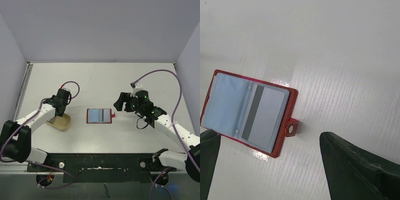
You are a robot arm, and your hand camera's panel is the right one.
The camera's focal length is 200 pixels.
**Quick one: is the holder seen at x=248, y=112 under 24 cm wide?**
Yes.

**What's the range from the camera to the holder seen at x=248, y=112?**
Close to 12.3 in.

